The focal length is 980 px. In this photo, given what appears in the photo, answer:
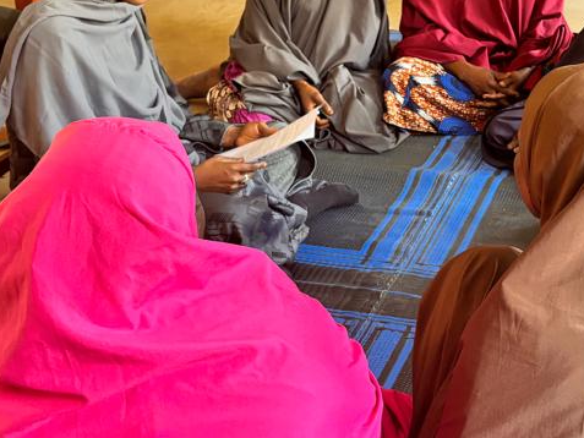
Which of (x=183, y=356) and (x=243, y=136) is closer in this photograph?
(x=183, y=356)

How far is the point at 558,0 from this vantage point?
344cm

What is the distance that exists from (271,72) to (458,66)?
647 millimetres

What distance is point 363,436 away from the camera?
127 cm

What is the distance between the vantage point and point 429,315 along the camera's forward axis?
4.98 ft

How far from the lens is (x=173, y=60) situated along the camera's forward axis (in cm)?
428

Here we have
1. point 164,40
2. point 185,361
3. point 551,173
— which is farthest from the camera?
point 164,40

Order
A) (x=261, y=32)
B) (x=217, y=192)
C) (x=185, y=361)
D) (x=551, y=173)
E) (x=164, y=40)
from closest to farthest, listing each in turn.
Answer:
(x=185, y=361) → (x=551, y=173) → (x=217, y=192) → (x=261, y=32) → (x=164, y=40)

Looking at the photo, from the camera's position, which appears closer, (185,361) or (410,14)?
(185,361)

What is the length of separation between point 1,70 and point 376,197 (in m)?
1.14

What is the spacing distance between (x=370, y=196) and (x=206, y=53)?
162 centimetres

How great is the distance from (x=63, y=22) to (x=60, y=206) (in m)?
1.38

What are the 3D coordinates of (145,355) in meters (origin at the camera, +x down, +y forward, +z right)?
(0.16, 1.16, -0.17)

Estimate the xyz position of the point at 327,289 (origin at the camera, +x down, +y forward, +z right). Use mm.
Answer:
(183, 2574, 95)

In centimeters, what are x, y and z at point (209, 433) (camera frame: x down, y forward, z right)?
(25, 115, -9)

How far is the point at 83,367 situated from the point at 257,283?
0.77 ft

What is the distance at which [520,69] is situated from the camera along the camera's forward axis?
11.1 feet

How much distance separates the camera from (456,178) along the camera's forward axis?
3.08 m

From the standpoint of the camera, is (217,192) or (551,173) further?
(217,192)

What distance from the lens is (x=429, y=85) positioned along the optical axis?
11.0 feet

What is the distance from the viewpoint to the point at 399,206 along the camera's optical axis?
2.95 metres

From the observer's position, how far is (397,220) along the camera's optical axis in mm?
2869

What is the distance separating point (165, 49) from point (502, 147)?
73.3 inches
